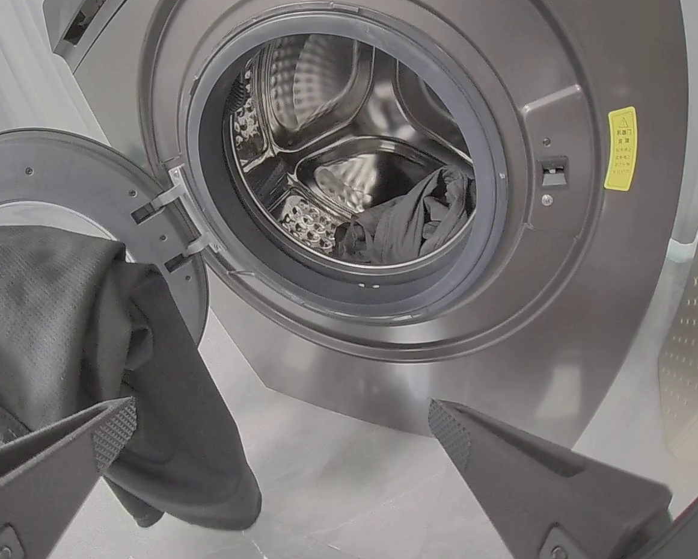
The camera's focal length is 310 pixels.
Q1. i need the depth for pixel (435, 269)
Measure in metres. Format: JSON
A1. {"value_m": 0.354}

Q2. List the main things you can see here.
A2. Washing machine, open door, metal drum, dark clothes, yellow label, gripper jaws

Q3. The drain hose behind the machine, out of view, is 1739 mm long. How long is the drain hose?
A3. The drain hose is 1739 mm long.

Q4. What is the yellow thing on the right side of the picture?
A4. A warning label

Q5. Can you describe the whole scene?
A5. A grey front-loading washing machine stands with its door open to the left. Some dark fabric lies inside its metal drum, and another dark garment hangs by the open door. Two gripper jaws reach in from the bottom of the picture, above a pale floor.

